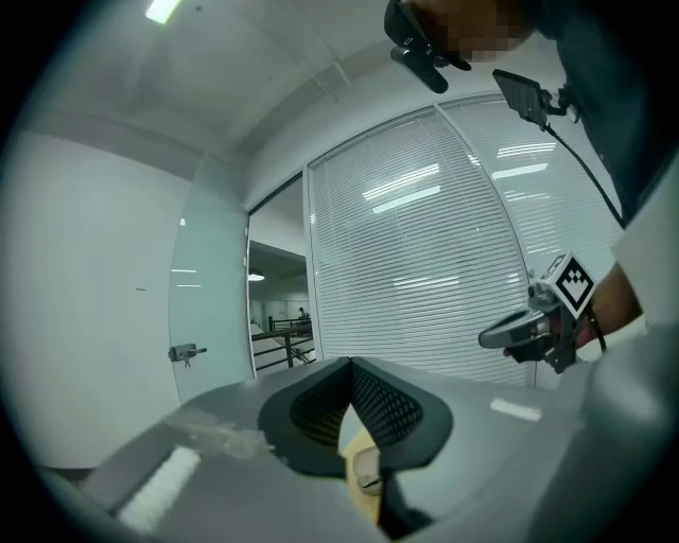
> Along the viewing direction, how far away is the point at column 470, row 345, in millimeters? Format: JSON
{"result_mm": 541}
> Which object lies further away from the lens, the point at column 289, row 246 or the point at column 400, row 219? Format: JSON
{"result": "point at column 289, row 246"}
> Need to know the nearer one: the point at column 292, row 254 or the point at column 394, row 276. Format: JSON
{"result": "point at column 394, row 276"}
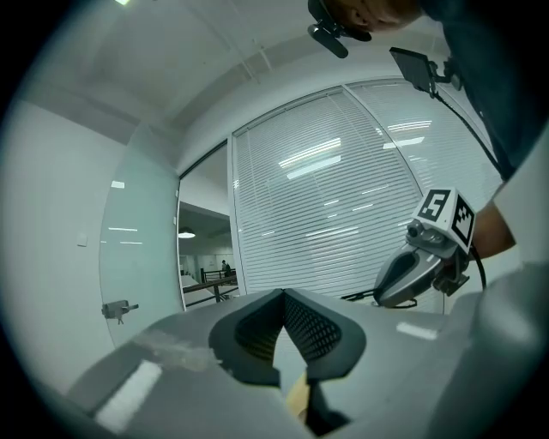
> Along the viewing direction, how far away is the point at column 345, row 235, in millimeters? Format: JSON
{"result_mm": 586}
> Which object lies further away from the lens, the point at column 375, row 156 or the point at column 233, row 112? Format: JSON
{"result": "point at column 233, row 112"}
> Need to know the nearer one: the point at column 301, row 170 or the point at column 191, row 195. Format: JSON
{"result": "point at column 301, row 170"}
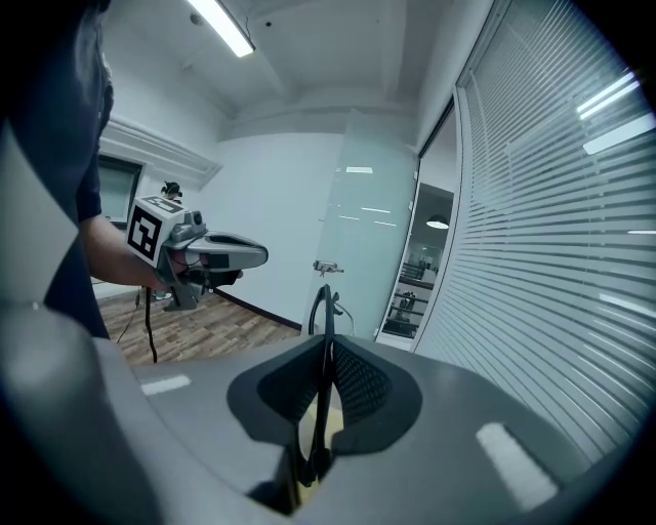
> Along the viewing direction, how far away is the point at column 219, row 209, in millimeters? Format: JSON
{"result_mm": 1972}
> Which object lies further away from the lens, the point at column 364, row 218 or the point at column 285, row 311? Format: JSON
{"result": "point at column 285, row 311"}
> Need to know the nearer one: the point at column 242, row 263 or the point at column 333, row 230. Format: JSON
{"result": "point at column 242, row 263"}
